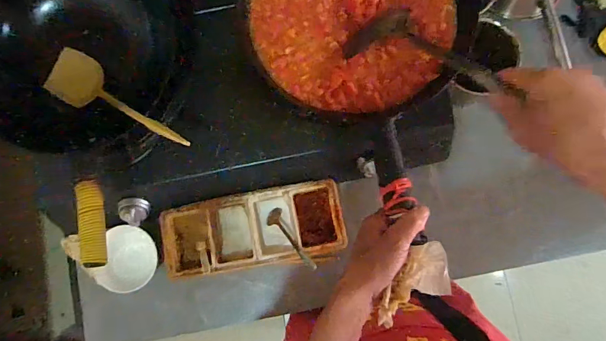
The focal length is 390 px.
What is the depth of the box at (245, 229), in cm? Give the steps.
Opposite edges: (162, 244), (343, 217)
Actual size: about 32.9 cm
Size in pixels = sqrt((343 - 162)^2 + (244 - 217)^2) = 183 px
Distance = focal length * actual size / size in pixels = 390 * 32.9 / 183 = 70.1 cm
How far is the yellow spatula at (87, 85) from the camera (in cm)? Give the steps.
Opposite edges: (52, 68), (190, 142)
Actual size: about 23.8 cm
Size in pixels = sqrt((190 - 52)^2 + (142 - 68)^2) = 157 px
Distance = focal length * actual size / size in pixels = 390 * 23.8 / 157 = 59.1 cm
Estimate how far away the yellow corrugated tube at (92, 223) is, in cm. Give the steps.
Opposite edges: (88, 180), (94, 267)
Actual size: about 12.0 cm
Size in pixels = sqrt((94 - 88)^2 + (267 - 180)^2) = 87 px
Distance = focal length * actual size / size in pixels = 390 * 12.0 / 87 = 53.8 cm
